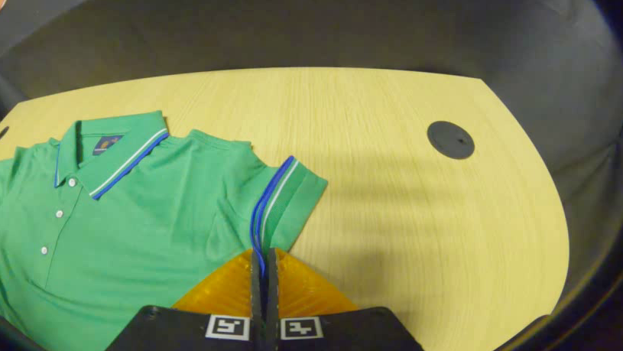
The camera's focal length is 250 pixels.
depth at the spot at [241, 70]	0.297 metres
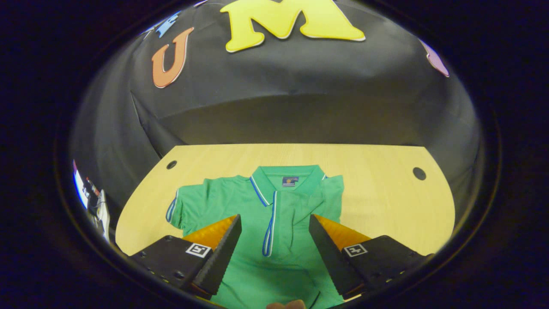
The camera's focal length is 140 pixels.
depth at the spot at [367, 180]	0.272 metres
